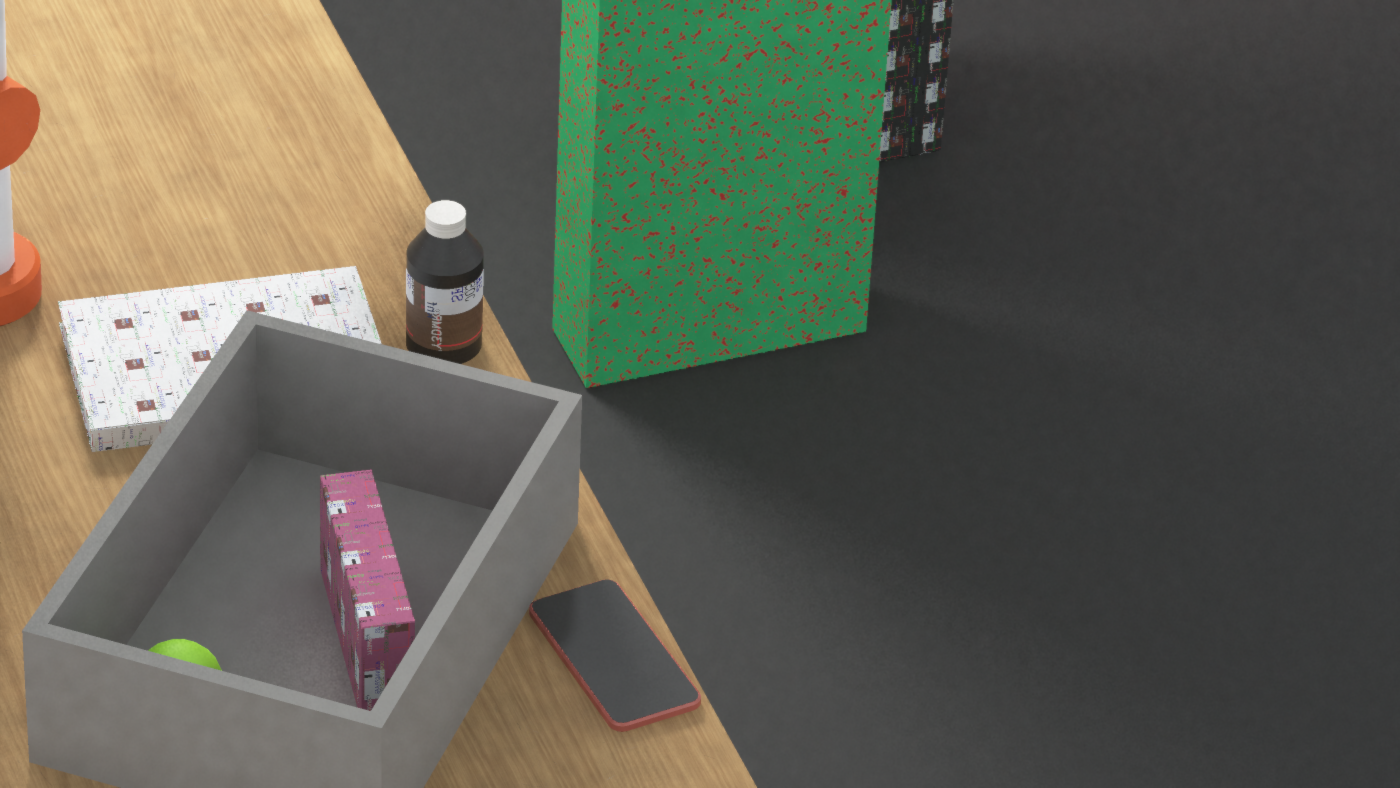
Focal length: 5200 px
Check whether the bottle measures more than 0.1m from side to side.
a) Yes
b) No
b)
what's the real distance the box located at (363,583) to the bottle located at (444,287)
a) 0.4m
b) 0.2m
a)
